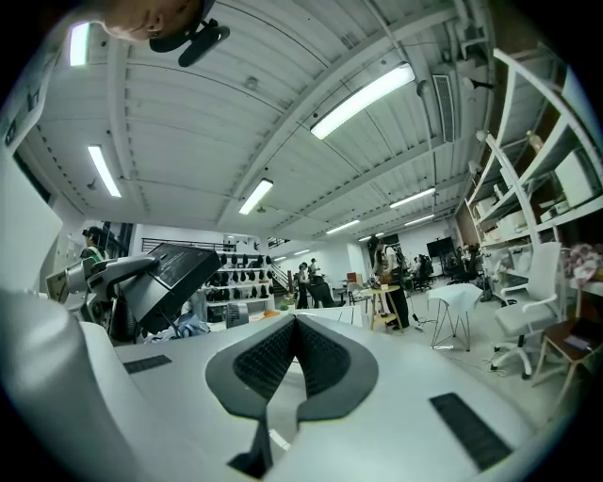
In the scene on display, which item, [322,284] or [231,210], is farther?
[231,210]

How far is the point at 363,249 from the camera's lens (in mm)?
6072

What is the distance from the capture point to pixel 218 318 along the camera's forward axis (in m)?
2.980

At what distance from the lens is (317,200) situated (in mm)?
3645

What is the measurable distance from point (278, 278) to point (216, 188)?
4.800 meters

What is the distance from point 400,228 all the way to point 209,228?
7.392 m

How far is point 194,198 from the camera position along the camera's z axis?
2725mm

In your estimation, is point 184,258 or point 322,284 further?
point 322,284

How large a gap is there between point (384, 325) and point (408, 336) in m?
0.628

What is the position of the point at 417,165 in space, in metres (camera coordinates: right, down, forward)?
(2.612, -1.755, 2.360)

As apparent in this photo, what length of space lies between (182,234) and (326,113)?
7906 mm

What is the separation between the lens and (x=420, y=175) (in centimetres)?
268.7

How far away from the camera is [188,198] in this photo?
8.806 feet

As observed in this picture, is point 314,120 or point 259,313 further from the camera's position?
point 259,313

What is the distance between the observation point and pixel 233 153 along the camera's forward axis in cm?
187.9

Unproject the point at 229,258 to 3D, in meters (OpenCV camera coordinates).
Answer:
(-1.813, 0.351, 3.519)

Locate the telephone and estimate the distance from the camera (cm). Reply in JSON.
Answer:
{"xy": [169, 273], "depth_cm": 15.4}

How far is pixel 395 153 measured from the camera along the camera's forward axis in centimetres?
211.9
